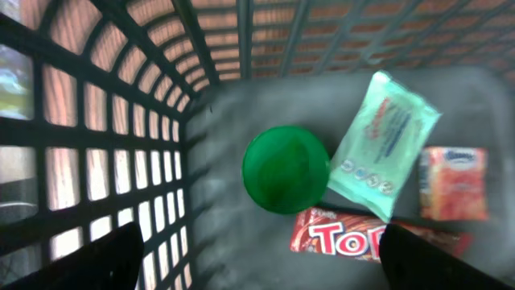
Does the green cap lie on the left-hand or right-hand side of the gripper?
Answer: right
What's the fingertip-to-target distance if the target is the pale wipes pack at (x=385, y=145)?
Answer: 21.0 centimetres
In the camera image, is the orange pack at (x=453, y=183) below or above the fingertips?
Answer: above
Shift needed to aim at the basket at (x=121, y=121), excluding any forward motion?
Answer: 8.3 centimetres to the left and 1.6 centimetres up
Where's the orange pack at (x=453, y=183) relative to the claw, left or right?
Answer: right
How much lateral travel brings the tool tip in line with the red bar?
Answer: 10.3 centimetres to the right
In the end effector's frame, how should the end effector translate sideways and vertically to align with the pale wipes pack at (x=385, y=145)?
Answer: 12.6 centimetres to the right and 4.2 centimetres down
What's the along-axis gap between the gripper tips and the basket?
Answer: 7.7 centimetres
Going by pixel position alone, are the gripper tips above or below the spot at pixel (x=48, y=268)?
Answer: above
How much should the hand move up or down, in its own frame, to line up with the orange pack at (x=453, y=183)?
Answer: 7.4 centimetres down
